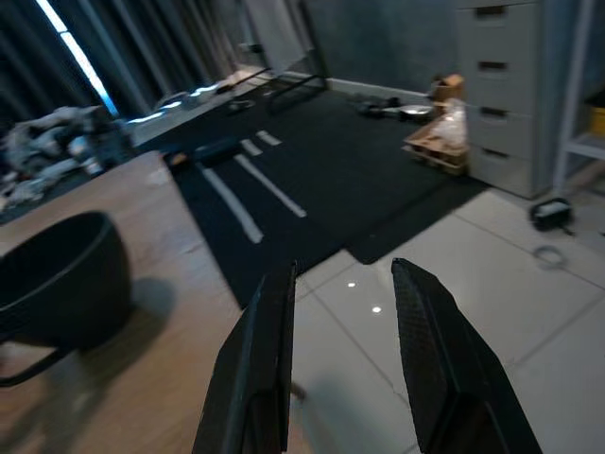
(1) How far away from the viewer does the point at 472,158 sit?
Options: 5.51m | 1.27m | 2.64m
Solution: 1.27m
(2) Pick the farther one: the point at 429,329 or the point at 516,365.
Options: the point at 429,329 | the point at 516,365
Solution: the point at 516,365
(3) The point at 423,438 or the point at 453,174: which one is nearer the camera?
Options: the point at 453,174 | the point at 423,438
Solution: the point at 423,438
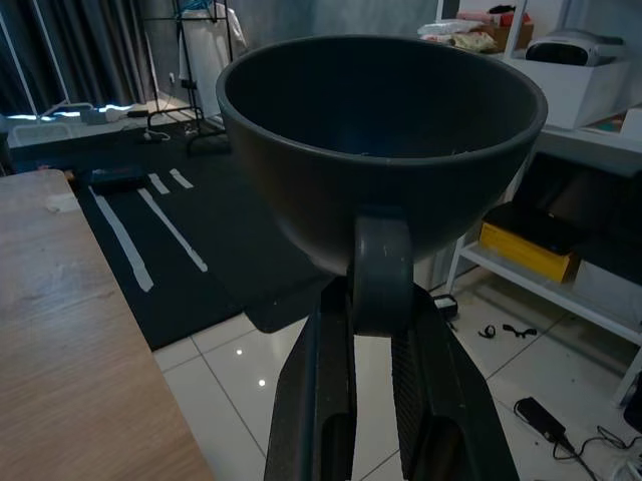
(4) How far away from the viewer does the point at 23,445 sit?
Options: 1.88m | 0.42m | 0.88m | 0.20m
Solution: 0.20m
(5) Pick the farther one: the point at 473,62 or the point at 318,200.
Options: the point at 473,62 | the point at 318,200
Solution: the point at 473,62
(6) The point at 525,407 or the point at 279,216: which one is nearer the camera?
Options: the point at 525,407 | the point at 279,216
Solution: the point at 279,216
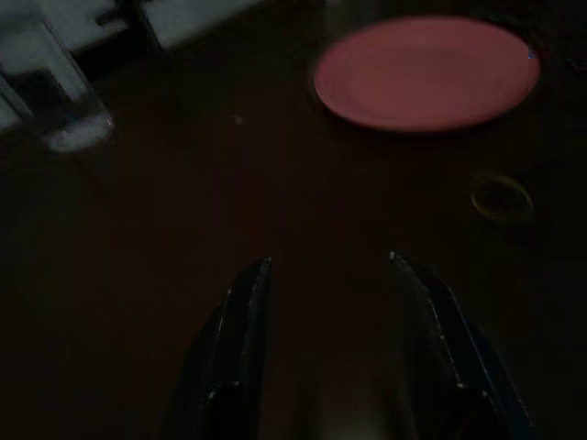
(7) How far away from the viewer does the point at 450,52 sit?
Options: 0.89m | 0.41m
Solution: 0.41m
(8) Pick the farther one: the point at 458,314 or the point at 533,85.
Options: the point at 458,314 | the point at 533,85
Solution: the point at 533,85
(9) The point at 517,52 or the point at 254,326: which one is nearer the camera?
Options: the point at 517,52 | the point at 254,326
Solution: the point at 254,326
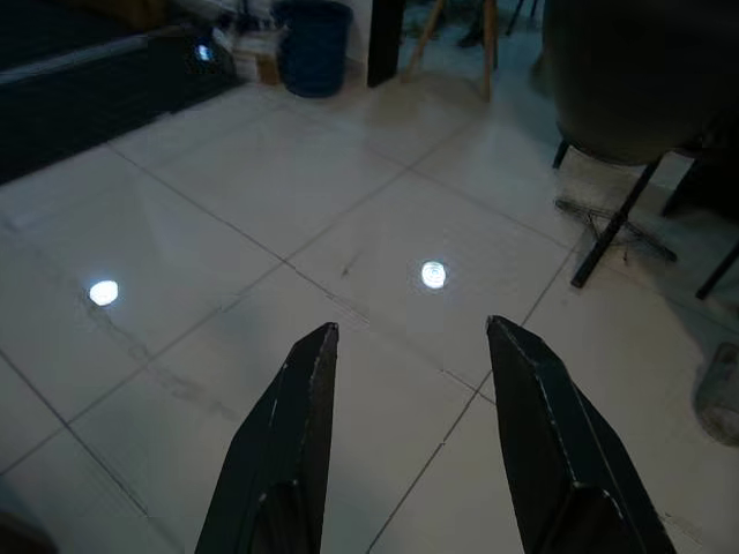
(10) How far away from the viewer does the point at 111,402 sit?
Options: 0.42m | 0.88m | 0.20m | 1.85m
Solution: 0.88m
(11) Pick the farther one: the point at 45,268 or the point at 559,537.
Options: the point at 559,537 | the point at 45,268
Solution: the point at 45,268
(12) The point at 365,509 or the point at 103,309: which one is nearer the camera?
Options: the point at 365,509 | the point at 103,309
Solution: the point at 365,509
